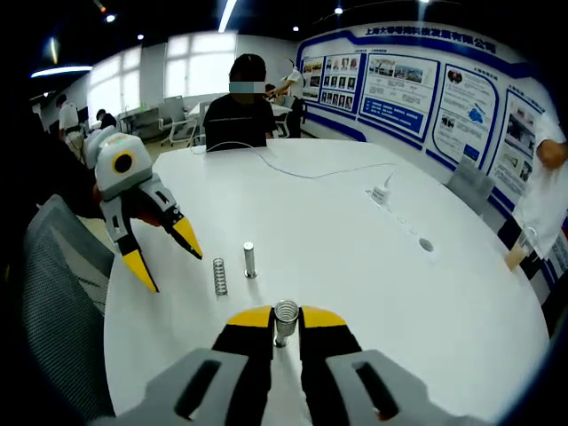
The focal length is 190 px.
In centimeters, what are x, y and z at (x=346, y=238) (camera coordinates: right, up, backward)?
(10.5, -3.4, -32.0)

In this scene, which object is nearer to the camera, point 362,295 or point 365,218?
point 362,295

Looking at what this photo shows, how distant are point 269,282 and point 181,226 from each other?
0.431 ft

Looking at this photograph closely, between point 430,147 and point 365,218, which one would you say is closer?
point 365,218

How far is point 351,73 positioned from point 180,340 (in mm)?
3420

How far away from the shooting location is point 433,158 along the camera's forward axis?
150.9 centimetres

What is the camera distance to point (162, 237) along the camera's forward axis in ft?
0.89

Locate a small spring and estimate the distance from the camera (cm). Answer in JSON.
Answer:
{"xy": [286, 311], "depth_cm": 11.8}

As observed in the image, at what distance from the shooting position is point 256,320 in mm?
81

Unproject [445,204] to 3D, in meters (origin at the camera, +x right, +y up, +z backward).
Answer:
(0.584, 0.054, -0.503)

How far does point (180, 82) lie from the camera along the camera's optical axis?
286.8 cm

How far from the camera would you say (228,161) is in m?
0.53

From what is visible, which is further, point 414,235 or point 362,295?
point 414,235

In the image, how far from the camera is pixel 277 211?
0.36 m

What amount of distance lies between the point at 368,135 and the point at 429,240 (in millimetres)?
2542

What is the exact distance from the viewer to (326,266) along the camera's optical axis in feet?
0.88

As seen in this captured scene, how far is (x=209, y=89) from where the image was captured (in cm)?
329.6

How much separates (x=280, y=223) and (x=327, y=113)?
138.71 inches
